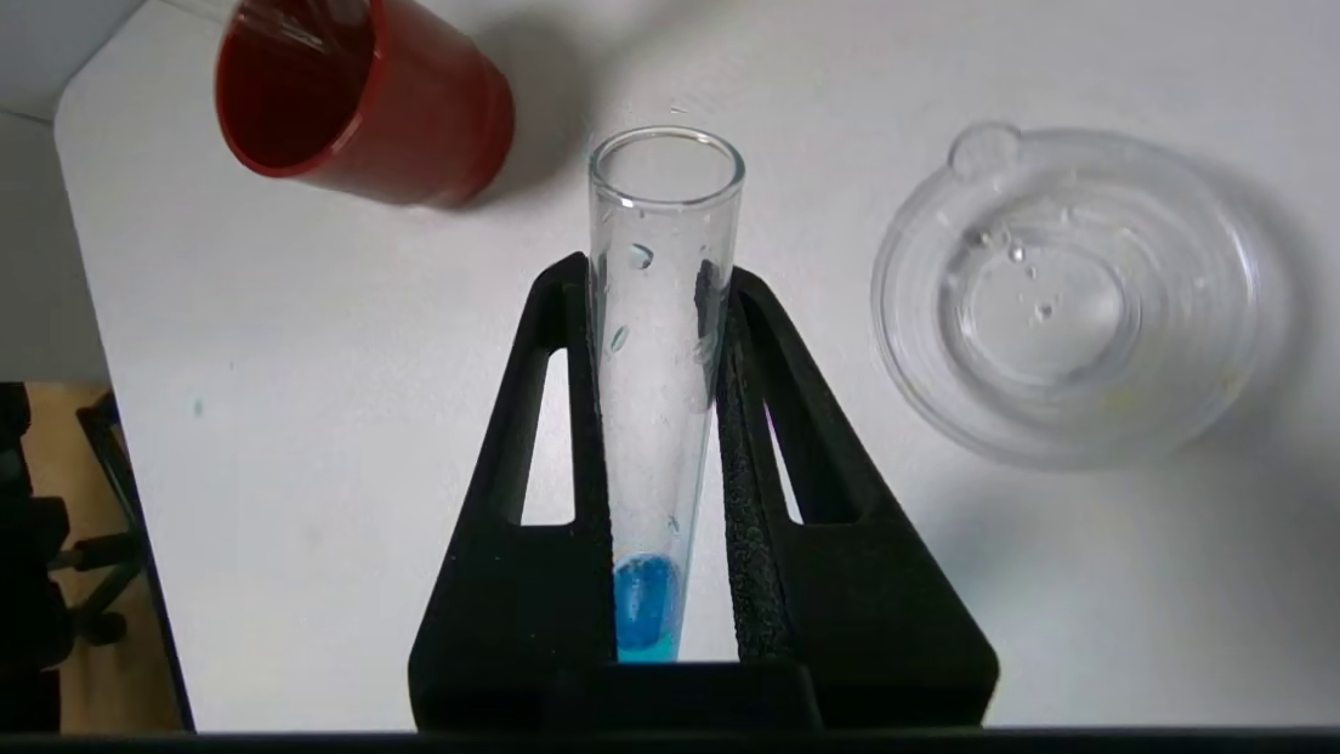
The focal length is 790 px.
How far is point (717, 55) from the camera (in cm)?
29.7
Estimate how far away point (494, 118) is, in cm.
31.4
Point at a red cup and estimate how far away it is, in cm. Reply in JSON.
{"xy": [402, 142], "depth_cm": 26.5}
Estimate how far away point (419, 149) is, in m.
0.274
